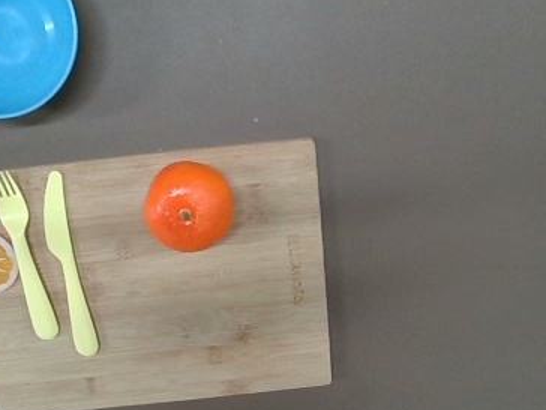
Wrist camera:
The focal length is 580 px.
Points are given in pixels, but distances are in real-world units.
The spot at x=213, y=200 and the spot at x=539, y=278 are 0.329 m apart.
The spot at x=222, y=344 lies at roughly 0.542 m from the camera.
Of the spot at x=539, y=278 and the spot at x=213, y=200, the more distant from the viewpoint is the spot at x=539, y=278.
Seen from the camera, the spot at x=273, y=344 lies at a depth of 0.545 m.
A string stretched from the spot at x=32, y=296 to the spot at x=273, y=344 would measure 0.227 m.
Relative to the camera, the spot at x=152, y=57 sits at a depth of 0.503 m.
In this image, the depth of the spot at x=32, y=296 is roughly 0.514 m.
